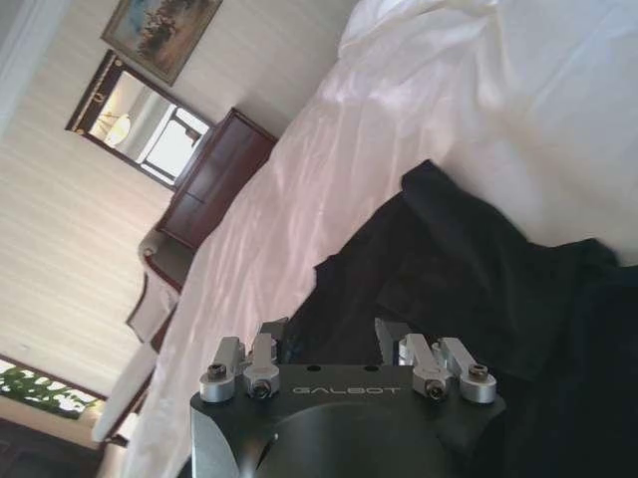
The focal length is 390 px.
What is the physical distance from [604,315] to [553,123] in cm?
17.0

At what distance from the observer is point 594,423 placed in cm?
18.0

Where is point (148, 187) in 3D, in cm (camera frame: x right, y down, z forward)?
(-148.4, -48.4, 346.5)

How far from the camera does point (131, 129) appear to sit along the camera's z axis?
326.8cm

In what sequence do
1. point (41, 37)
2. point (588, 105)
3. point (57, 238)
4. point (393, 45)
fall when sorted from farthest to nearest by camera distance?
1. point (57, 238)
2. point (41, 37)
3. point (393, 45)
4. point (588, 105)

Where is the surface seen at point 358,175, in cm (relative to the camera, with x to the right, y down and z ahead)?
(6.6, -10.0, 59.2)

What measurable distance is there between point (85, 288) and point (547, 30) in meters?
4.14

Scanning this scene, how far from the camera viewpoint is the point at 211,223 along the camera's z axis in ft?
10.48

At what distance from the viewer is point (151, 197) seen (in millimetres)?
3497

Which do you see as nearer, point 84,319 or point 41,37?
point 41,37

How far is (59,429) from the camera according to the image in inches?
171.43

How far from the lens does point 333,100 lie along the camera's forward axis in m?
1.07

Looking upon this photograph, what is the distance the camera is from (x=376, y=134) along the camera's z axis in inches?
24.64

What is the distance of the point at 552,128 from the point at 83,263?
13.275 ft

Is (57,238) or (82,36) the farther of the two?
(57,238)

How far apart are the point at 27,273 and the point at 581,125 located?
4.33 meters

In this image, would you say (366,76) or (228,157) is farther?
(228,157)

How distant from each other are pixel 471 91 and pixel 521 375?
0.33 m

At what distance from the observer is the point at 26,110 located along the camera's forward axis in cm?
311.3

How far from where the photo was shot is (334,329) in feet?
1.37

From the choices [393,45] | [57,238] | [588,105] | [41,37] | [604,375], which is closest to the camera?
[604,375]

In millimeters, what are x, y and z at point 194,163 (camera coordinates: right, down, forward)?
(-928, -607, 3021)

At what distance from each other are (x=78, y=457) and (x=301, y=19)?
5.00 meters
